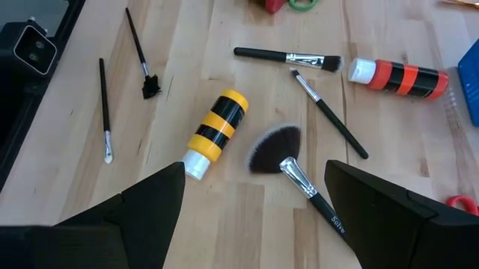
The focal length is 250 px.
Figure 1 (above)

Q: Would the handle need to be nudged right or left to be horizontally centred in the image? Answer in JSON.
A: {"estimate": "left"}
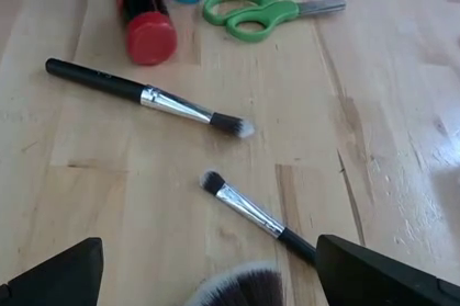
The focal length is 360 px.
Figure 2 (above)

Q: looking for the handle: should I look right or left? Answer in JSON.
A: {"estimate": "left"}
